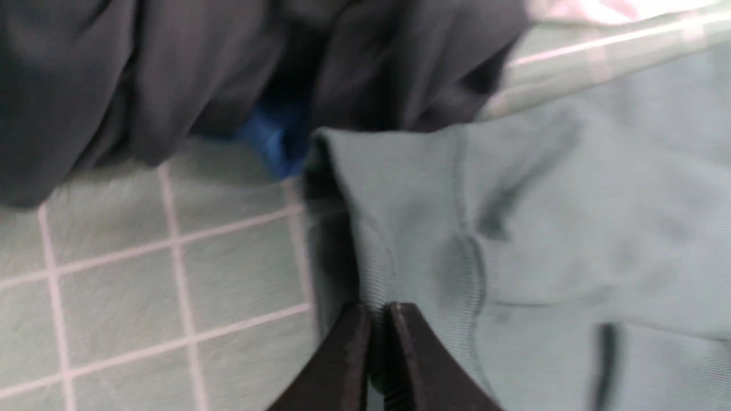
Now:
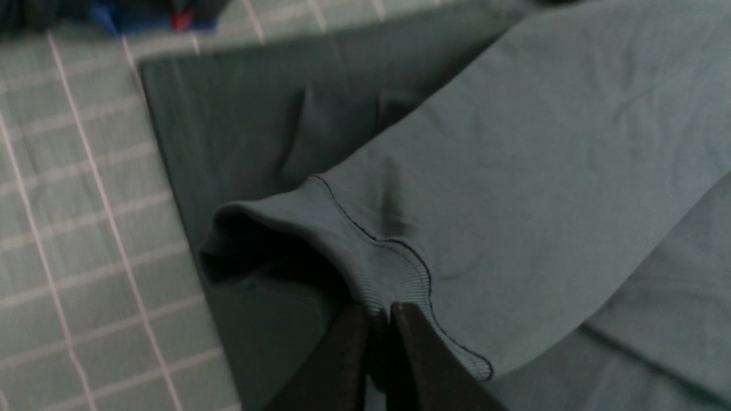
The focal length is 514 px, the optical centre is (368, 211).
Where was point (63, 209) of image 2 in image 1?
out of view
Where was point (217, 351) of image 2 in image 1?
out of view
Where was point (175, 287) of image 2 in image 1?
out of view
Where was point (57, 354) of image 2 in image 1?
out of view
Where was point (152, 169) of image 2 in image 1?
hidden
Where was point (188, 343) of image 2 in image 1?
out of view
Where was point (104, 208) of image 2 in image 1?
out of view
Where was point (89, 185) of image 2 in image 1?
out of view
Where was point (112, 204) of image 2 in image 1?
out of view
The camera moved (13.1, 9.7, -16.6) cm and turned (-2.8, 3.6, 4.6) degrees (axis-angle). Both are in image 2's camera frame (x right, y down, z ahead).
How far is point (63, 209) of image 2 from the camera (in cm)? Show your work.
Same point in image 1: out of view, so can't triangulate
Depth ≈ 36.1 cm
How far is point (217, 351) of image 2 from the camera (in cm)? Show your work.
Same point in image 1: out of view, so can't triangulate
Depth ≈ 34.6 cm
